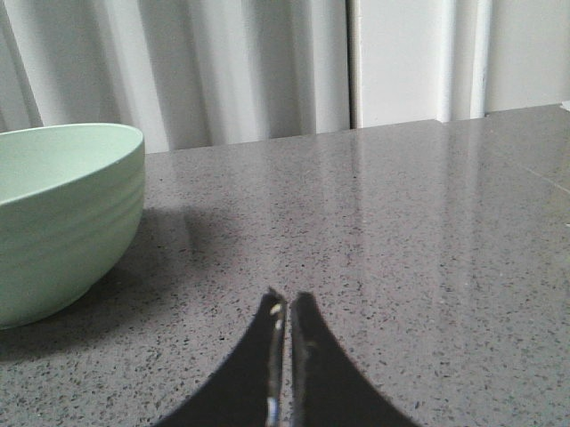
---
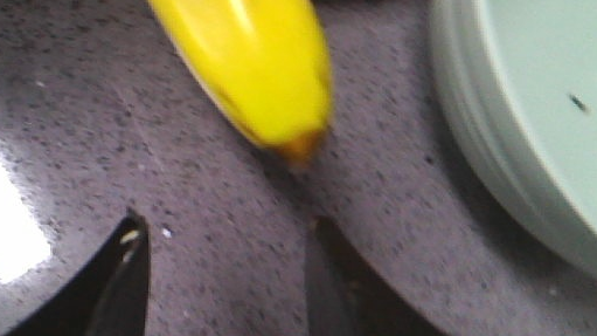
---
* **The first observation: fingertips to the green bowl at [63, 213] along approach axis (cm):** 11.1
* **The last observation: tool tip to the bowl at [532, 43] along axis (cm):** 15.6
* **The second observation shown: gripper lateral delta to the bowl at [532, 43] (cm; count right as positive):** 13.9
